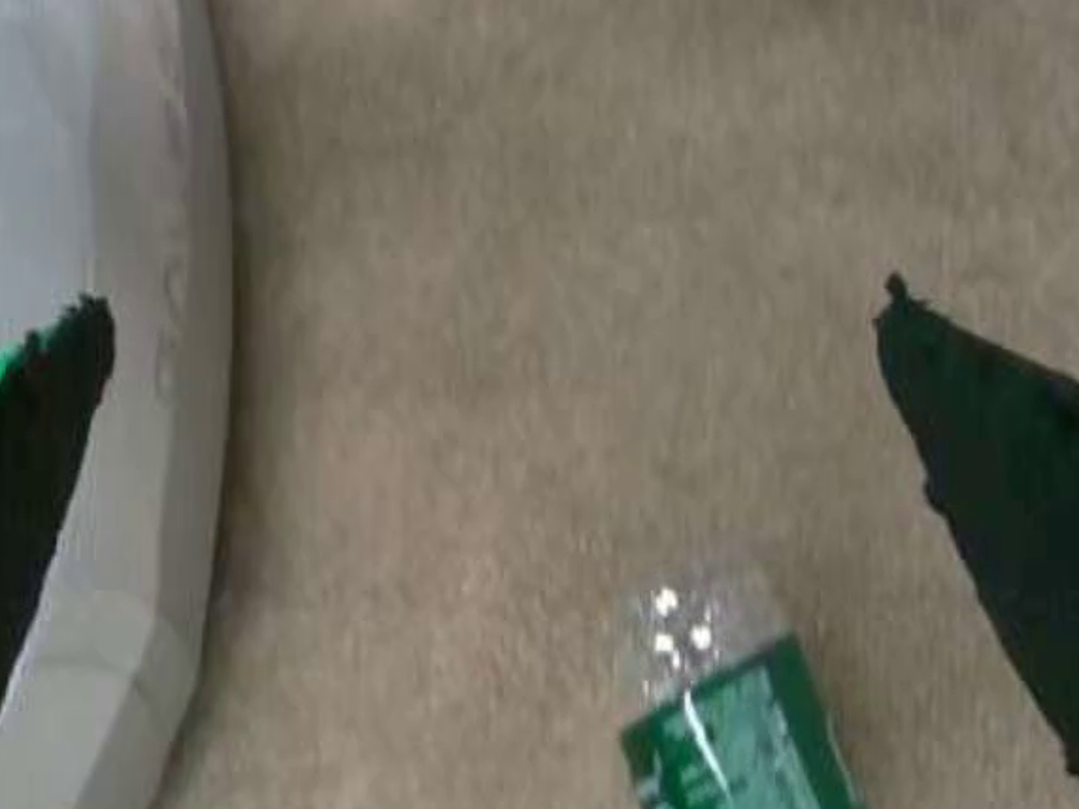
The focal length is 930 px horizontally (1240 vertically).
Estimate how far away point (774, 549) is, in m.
0.325
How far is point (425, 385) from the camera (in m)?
0.400
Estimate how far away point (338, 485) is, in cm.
40.9
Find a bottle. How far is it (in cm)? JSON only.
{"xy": [746, 770], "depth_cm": 26.4}
